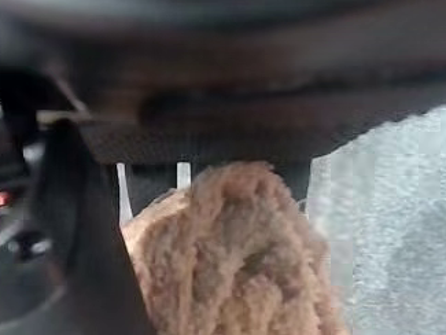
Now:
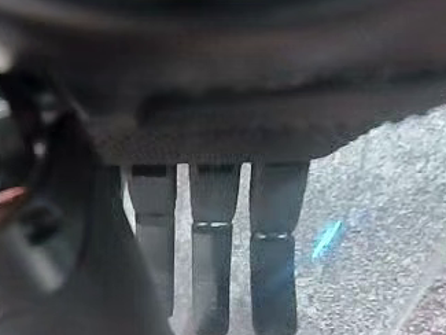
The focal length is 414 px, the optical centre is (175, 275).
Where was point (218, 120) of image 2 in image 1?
on the gripper
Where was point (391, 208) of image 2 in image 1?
out of view
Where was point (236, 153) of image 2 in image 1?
on the gripper
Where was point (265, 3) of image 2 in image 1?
on the gripper
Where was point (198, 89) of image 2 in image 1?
on the gripper
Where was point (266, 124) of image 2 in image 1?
on the gripper
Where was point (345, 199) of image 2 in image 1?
out of view
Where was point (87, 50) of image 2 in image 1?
on the gripper
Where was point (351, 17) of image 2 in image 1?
on the gripper
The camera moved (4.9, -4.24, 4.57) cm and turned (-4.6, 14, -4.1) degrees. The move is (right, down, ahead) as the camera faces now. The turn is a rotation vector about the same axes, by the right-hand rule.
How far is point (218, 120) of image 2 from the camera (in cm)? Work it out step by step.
Match in image 1: it moves with the camera, so can't triangulate
Depth ≈ 6.5 cm
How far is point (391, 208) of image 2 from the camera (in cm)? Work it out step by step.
Match in image 1: out of view, so can't triangulate
Depth ≈ 51.2 cm
